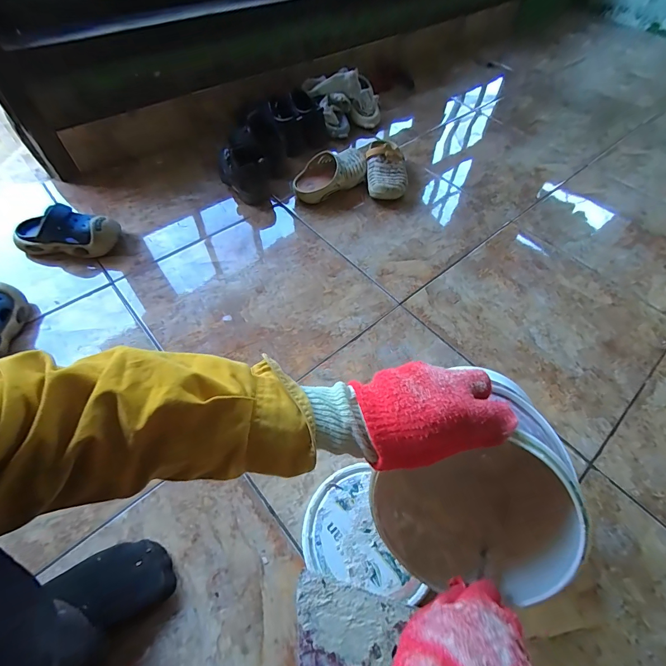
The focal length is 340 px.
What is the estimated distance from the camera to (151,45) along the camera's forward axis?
0.803 metres

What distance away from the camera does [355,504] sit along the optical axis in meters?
0.466

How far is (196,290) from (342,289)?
0.288 m

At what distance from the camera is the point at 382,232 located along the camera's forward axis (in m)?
0.782

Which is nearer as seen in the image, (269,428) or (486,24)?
(269,428)

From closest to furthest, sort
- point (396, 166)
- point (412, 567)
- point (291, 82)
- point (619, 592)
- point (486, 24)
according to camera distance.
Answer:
point (412, 567) < point (619, 592) < point (396, 166) < point (291, 82) < point (486, 24)

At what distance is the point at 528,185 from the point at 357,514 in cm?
93.9

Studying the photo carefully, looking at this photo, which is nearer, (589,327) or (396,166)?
(589,327)

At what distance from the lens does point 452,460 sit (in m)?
0.489

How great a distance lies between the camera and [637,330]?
0.656m

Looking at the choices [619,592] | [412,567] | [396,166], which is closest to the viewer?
[412,567]

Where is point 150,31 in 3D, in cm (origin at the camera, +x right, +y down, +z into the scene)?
(-41.0, -67.9, 78.5)

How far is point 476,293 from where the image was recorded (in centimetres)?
69.9

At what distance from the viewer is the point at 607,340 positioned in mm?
641

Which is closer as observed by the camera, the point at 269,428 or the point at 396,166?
the point at 269,428

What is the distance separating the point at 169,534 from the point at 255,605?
0.142 metres

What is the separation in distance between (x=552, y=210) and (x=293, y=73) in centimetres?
83.3

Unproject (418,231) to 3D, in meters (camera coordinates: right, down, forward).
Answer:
(0.200, -0.238, 0.797)

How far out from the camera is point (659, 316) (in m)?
0.677

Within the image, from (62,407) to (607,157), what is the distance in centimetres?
139.1

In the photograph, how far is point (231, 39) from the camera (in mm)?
889

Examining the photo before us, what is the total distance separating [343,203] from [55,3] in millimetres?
714

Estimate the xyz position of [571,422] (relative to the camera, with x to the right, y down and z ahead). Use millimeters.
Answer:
(392, 146, 552)
